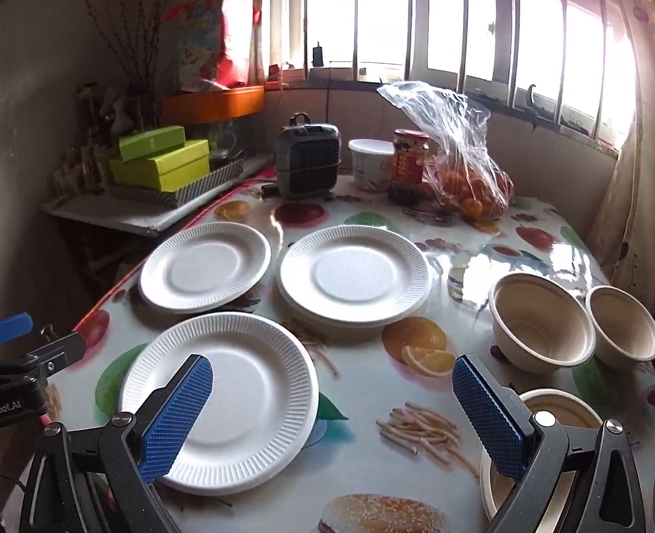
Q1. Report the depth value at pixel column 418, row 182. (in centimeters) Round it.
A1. 49 cm

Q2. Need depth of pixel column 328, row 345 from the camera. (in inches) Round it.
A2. 10 in

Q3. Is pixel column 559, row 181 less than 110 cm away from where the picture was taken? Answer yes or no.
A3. yes

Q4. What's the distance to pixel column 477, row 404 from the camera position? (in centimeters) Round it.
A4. 8 cm

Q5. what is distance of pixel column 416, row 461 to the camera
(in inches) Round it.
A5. 7 in

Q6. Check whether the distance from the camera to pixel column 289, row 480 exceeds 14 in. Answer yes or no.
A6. no

